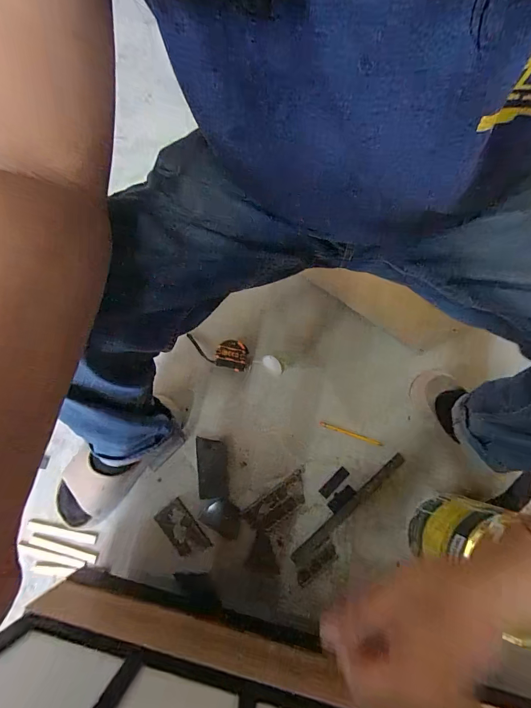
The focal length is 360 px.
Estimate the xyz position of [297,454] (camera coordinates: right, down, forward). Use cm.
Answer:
(6.5, 20.3, 72.2)

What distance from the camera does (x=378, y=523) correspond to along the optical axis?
2.241 ft

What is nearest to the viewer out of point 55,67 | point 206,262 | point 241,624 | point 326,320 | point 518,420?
point 55,67

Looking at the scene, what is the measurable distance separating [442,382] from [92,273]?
680 mm

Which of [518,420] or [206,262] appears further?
[518,420]

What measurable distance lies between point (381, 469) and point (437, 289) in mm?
424

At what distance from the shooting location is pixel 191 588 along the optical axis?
25.94 inches

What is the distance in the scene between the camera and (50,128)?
8.97 inches

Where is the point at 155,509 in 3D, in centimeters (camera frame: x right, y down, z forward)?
(-21.6, 30.6, 70.3)

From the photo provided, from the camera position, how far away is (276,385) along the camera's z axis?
769 mm

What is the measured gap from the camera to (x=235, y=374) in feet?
2.527

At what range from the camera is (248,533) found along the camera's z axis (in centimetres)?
69.5

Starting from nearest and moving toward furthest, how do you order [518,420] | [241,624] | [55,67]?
[55,67] < [518,420] < [241,624]

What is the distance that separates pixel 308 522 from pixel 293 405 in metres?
0.227

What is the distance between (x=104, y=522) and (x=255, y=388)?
15.64 inches

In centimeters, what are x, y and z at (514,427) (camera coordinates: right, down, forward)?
(34.9, 10.3, 50.0)

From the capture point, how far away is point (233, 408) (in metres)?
0.755

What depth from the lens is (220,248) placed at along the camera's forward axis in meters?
0.378

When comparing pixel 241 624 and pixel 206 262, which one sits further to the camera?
pixel 241 624

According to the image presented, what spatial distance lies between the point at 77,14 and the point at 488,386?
626 millimetres

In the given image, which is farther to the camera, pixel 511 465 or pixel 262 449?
pixel 262 449

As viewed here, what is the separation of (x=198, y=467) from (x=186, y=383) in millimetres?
173

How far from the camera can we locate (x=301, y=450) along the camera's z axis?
0.724m
